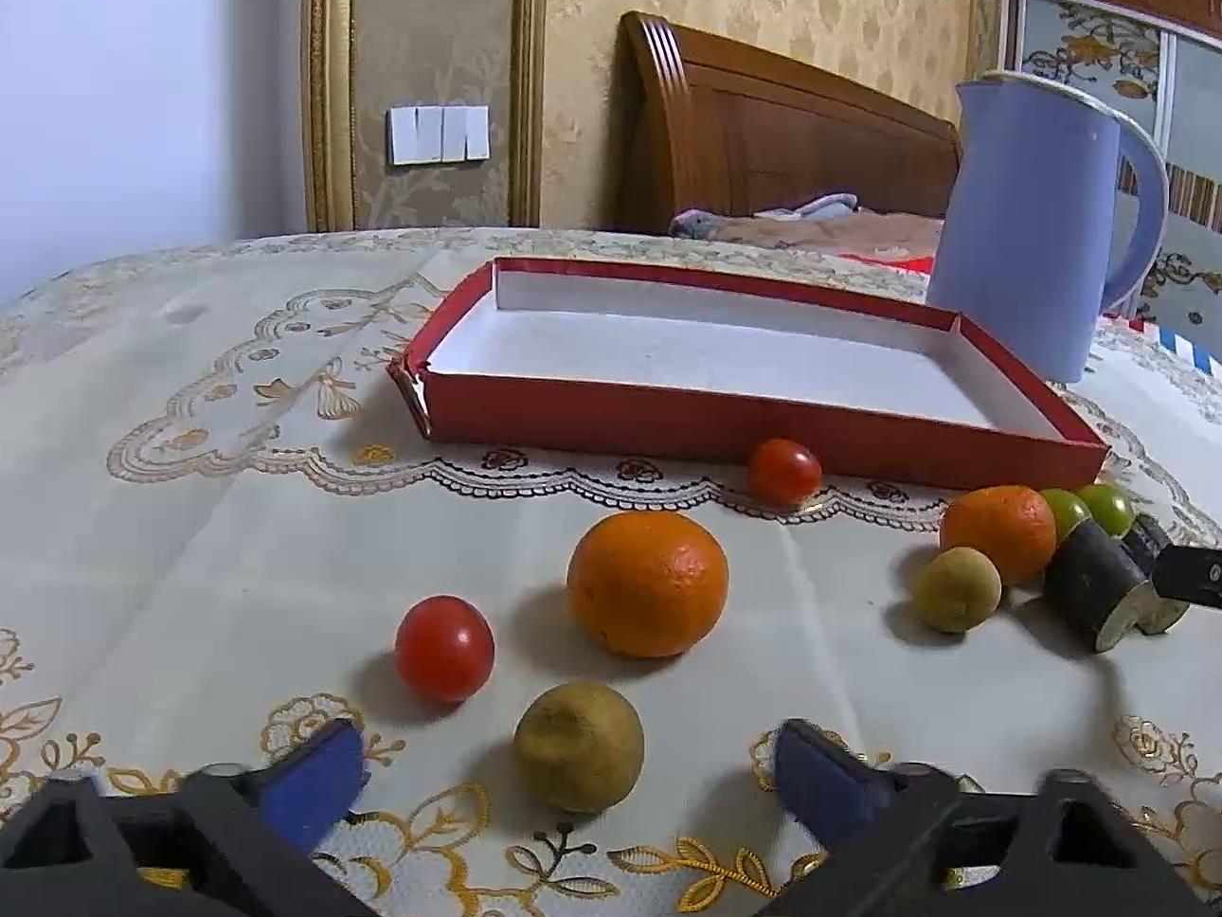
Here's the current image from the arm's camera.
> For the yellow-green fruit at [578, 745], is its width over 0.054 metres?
No
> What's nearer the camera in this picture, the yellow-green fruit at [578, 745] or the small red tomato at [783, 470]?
Going with the yellow-green fruit.
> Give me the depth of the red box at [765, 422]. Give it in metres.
Roughly 0.268 metres from the viewpoint.
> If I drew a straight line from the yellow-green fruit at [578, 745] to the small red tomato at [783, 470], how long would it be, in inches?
approx 6.0 inches
